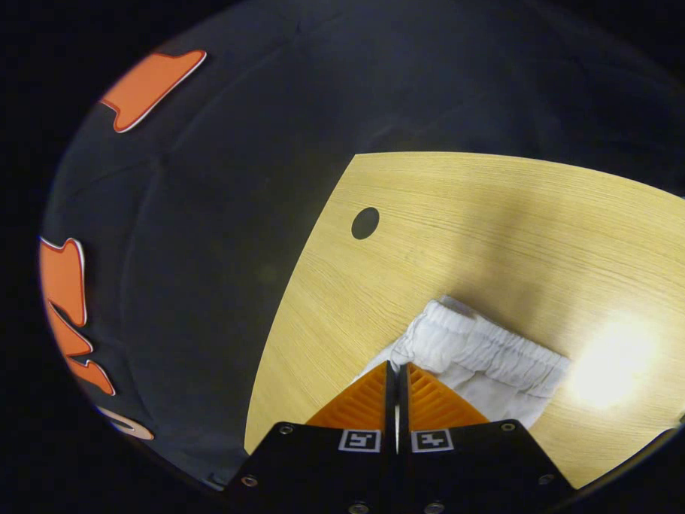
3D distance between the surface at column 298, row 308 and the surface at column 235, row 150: 32 centimeters.
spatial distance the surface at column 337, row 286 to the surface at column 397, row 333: 13 centimeters.
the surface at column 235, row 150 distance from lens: 32 centimeters.
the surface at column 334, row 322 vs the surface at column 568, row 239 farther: The surface at column 334, row 322.
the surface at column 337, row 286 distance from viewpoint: 36 centimeters.
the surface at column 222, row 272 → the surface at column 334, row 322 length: 23 centimeters.
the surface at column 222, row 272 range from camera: 39 centimeters.
